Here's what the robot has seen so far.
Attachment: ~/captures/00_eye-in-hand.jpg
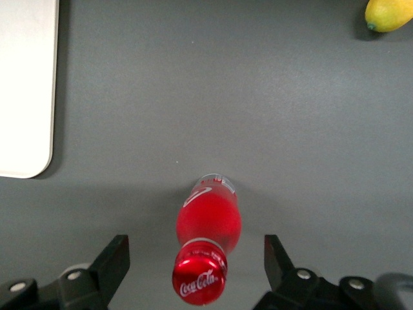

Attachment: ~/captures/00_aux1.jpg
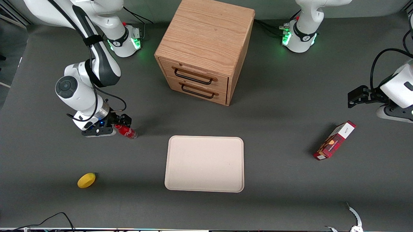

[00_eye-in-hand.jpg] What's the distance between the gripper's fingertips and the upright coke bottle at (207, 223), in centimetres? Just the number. 2
